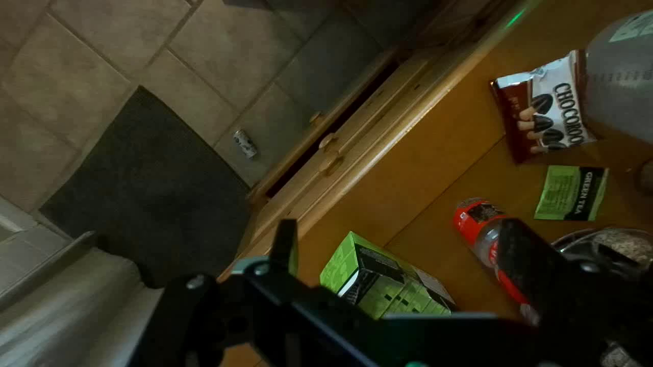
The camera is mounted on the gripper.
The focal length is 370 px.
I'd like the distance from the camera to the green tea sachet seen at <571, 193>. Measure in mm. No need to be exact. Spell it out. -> Four hundred thirty-one millimetres.
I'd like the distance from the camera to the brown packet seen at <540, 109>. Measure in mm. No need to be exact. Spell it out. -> Three hundred seventy millimetres.
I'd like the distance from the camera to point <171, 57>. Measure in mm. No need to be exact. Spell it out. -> One thousand one hundred ninety-five millimetres.
